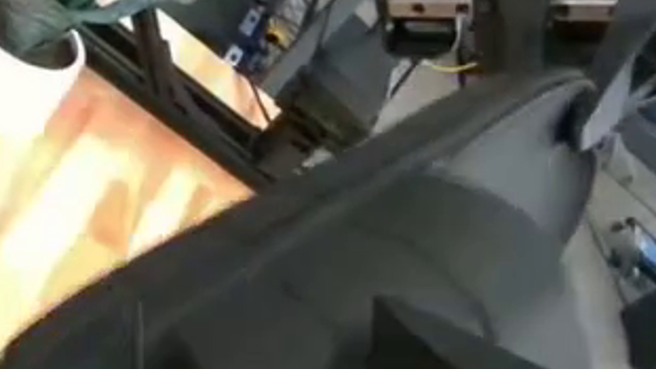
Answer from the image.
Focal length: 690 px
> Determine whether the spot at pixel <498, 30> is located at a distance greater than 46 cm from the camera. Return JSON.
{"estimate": false}
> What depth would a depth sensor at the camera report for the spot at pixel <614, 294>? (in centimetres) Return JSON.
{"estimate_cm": 379}
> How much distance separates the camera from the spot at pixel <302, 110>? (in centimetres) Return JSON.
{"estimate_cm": 67}
